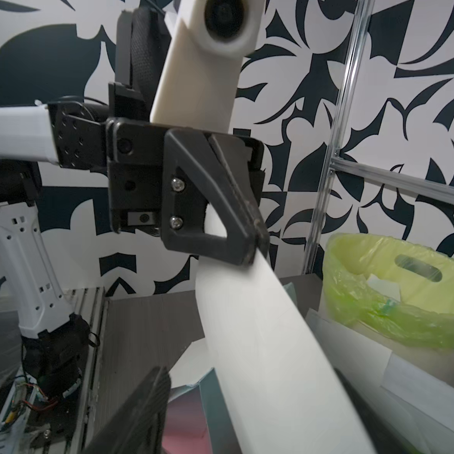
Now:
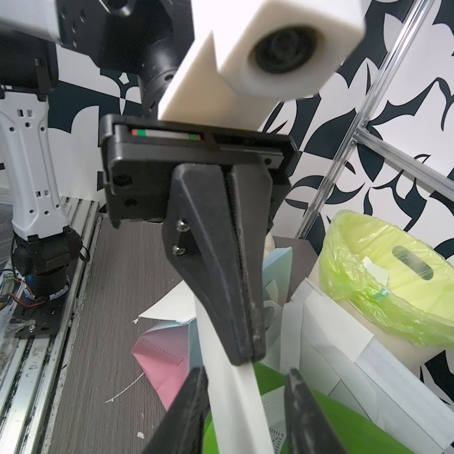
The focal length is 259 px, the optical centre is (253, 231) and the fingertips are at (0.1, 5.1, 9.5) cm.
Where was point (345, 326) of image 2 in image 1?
[362, 349]
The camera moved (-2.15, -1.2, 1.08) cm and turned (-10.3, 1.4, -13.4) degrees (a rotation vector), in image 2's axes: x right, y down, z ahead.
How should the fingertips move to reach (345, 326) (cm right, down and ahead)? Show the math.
Match in image 1: (362, 349)
Lens distortion: small
With the camera's turn undone = (362, 349) rotated by (10.3, -1.4, 13.4) degrees = (325, 315)
Disparity in x = 325 - 345 = -20 px
Pixels from centre = 325 - 253 = 72 px
Depth = (focal length * move right - pixels from centre * move ahead) / disparity = (259 * (-2.15) - 72 * 1.08) / (-20) = (-556.85 - 77.76) / (-20) = -634.61 / (-20) = 31.7 cm
Right of the camera: about 11.4 cm
Down from the camera: about 10.9 cm
Offset = (right, down, depth) - fingertips = (11.4, 10.9, 31.7) - (0.1, 5.1, 9.5) = (11.3, 5.8, 22.2) cm
Between the fingers? no
